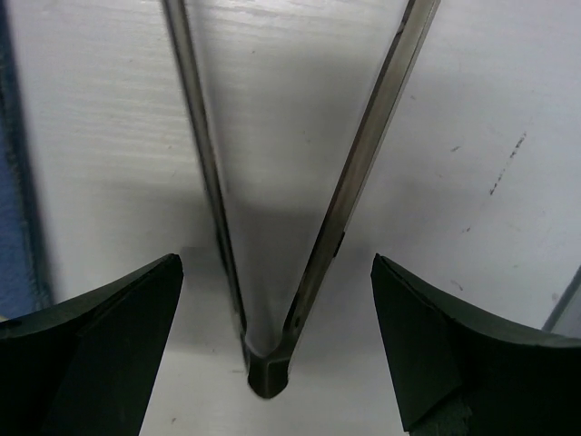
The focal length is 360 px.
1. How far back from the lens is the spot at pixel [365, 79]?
about 12.2 centimeters
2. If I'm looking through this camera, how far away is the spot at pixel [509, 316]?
about 17.3 centimeters
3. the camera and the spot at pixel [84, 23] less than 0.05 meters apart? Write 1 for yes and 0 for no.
0
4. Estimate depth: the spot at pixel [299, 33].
about 11.5 centimeters
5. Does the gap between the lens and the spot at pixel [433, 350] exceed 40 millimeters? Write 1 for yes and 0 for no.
1
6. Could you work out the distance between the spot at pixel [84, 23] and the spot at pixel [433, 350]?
about 14.1 centimeters
